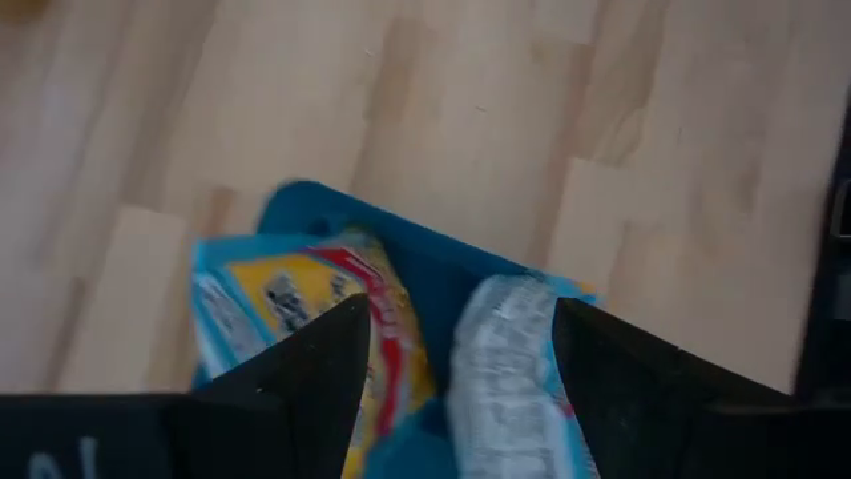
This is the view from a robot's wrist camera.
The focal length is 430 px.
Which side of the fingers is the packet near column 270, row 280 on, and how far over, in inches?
Left 3.2 in

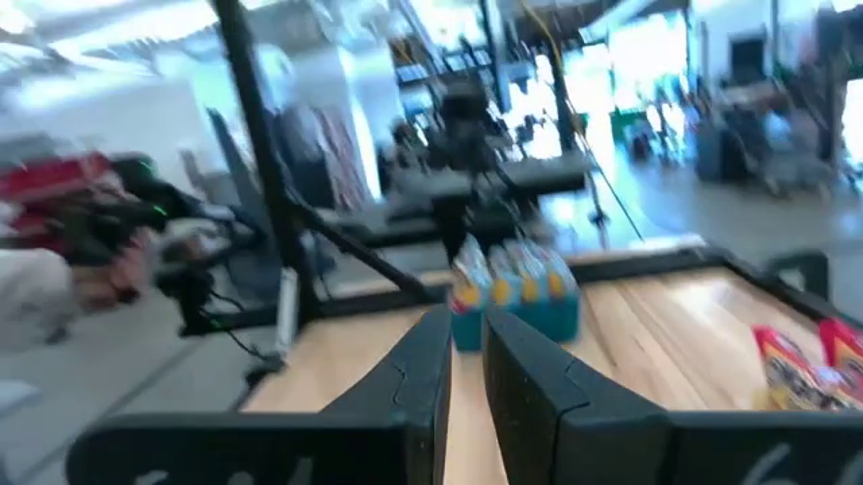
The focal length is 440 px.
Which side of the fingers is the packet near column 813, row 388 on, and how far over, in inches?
Right 9.6 in

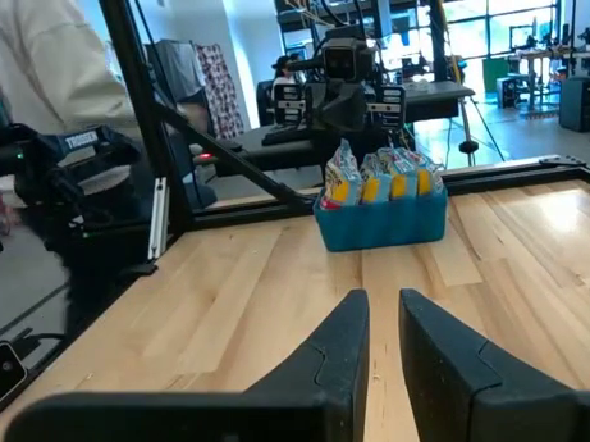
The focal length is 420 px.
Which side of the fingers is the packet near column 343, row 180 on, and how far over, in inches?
Left 0.6 in

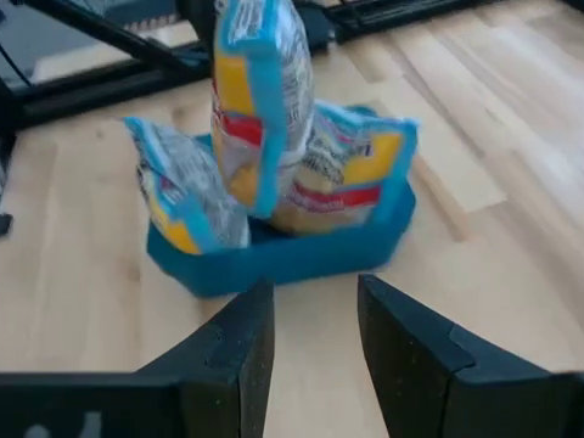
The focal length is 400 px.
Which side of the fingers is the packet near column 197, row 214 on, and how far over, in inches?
Left 2.6 in

